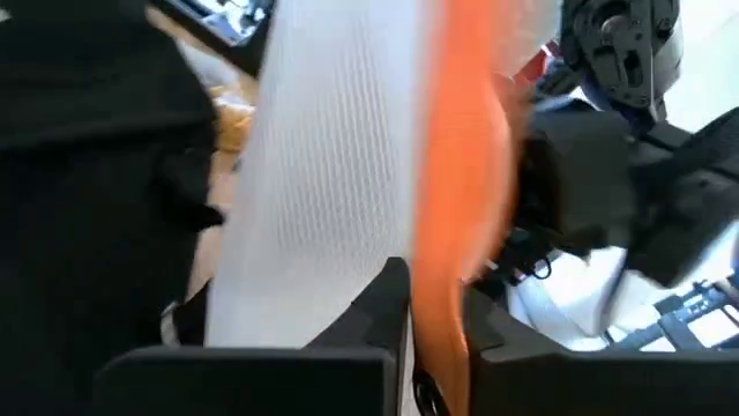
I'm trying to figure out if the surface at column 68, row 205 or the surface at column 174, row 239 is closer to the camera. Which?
The surface at column 68, row 205
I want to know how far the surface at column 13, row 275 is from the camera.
163 millimetres
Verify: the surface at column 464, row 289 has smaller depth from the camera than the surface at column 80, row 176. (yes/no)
Yes
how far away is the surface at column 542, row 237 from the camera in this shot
162 millimetres
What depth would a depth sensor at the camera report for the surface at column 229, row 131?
376 millimetres
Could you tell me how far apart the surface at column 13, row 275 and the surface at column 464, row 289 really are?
197 millimetres
